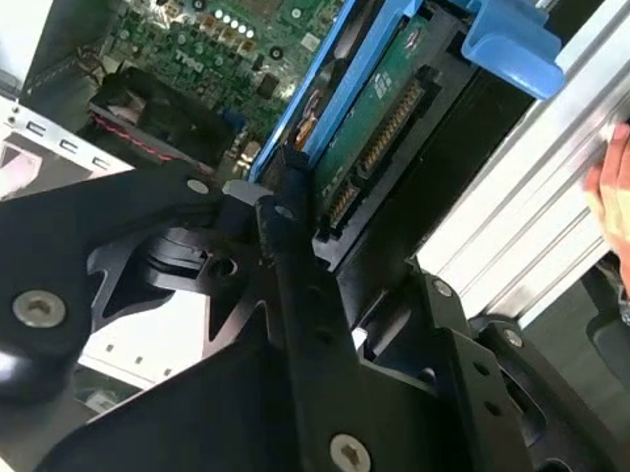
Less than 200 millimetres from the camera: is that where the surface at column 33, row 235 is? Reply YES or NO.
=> YES.
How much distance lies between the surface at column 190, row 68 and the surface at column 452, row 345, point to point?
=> Close to 413 millimetres.
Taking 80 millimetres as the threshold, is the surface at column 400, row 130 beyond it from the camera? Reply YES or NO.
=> YES.
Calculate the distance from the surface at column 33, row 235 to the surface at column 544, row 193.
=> roughly 538 millimetres
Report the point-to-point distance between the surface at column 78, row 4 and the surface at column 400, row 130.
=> About 310 millimetres apart.
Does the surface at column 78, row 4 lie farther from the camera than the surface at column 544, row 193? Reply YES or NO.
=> NO.
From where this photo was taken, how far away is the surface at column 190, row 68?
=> 451 millimetres, roughly.
